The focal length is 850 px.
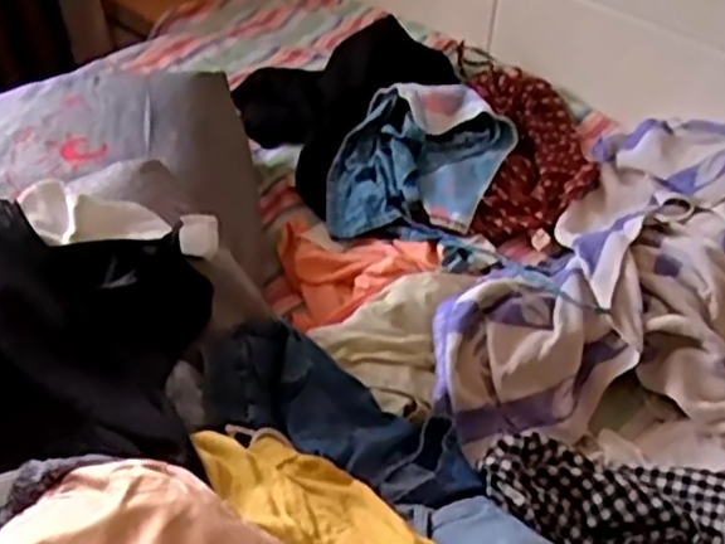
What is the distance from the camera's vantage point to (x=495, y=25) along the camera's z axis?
155.5cm

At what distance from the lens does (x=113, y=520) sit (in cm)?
63.5

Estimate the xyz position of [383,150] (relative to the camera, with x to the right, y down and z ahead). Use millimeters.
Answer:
(33, -189, 1325)

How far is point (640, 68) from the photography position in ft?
4.458

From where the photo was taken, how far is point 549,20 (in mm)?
1438

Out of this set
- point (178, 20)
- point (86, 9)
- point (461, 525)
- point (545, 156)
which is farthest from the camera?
point (86, 9)

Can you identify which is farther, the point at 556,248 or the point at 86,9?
the point at 86,9

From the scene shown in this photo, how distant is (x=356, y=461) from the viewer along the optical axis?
80.9 cm

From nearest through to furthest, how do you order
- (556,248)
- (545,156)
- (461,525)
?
(461,525)
(556,248)
(545,156)

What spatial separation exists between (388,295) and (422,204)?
0.267 m

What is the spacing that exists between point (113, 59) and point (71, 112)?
0.562 metres

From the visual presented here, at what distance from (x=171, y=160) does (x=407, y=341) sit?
439 mm

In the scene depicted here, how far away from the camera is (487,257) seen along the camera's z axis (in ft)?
3.895

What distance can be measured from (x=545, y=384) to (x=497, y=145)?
0.493 meters

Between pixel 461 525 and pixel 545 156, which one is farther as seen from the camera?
pixel 545 156

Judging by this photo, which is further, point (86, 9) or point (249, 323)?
point (86, 9)

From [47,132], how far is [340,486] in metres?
0.716

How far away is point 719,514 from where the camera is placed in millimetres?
878

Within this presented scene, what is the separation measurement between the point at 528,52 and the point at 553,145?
0.737 ft

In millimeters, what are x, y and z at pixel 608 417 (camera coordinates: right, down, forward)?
(324, 192, 1106)

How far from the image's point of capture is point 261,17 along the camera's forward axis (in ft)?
5.921

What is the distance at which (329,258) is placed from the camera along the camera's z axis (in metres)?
1.214

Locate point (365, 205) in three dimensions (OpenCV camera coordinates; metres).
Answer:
(0.005, -0.099, 1.279)
